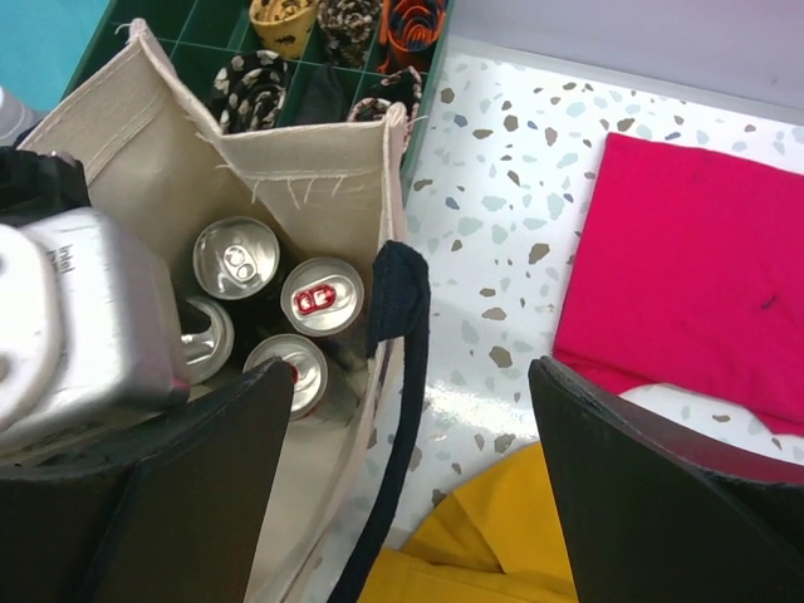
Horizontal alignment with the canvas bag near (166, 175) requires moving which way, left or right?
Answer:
Left.
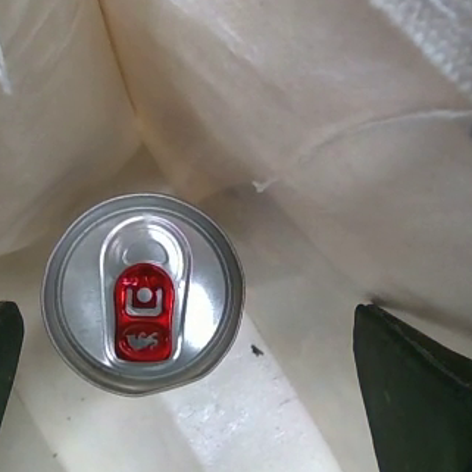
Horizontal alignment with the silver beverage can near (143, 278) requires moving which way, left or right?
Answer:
Left.
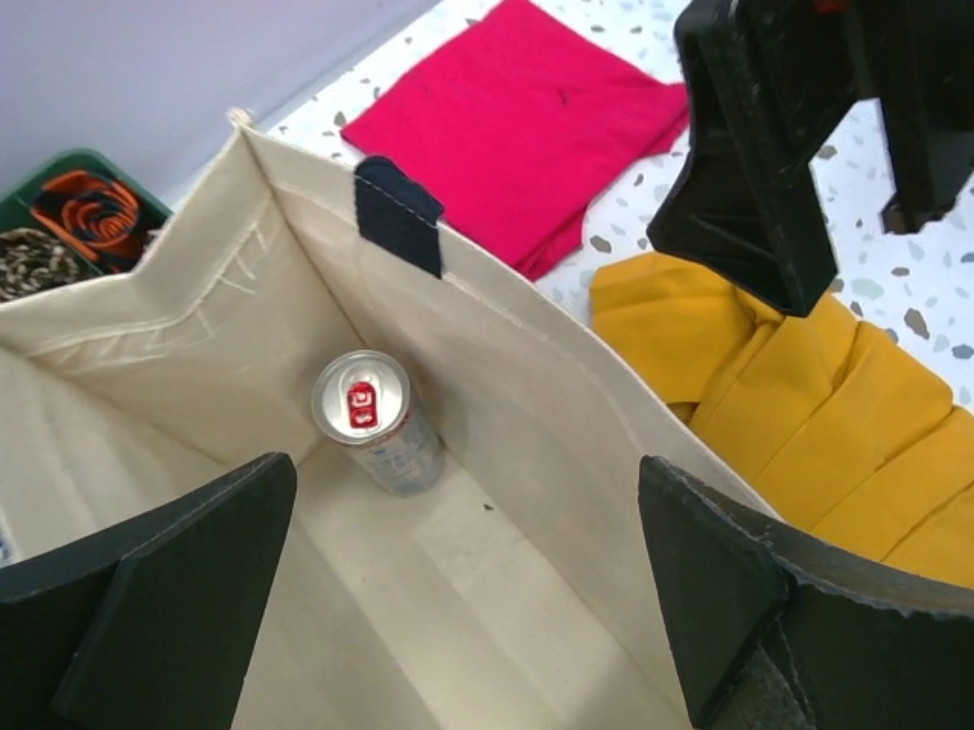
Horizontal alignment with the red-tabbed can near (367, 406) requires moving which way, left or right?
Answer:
Left.
